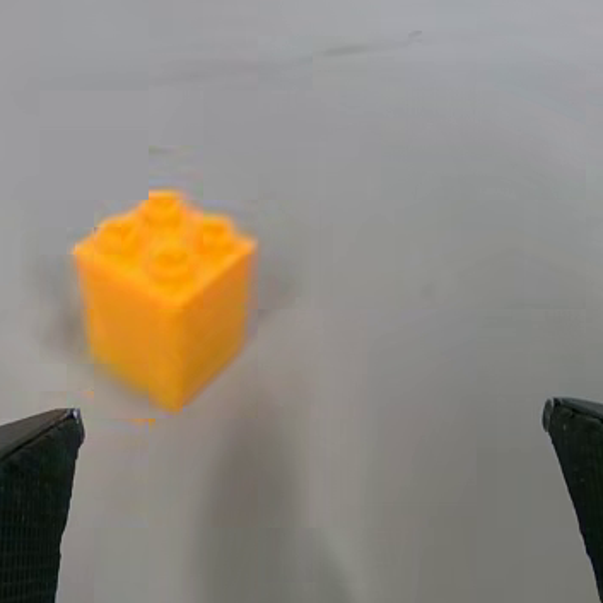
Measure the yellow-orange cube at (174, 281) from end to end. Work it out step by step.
Real size: about 5.3 cm
Endpoints: (95, 361), (232, 224)
Size in pixels = sqrt((232 - 95)^2 + (361 - 224)^2) = 194 px
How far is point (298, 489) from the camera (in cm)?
16.8
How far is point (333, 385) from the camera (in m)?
0.193
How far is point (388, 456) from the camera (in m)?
0.176
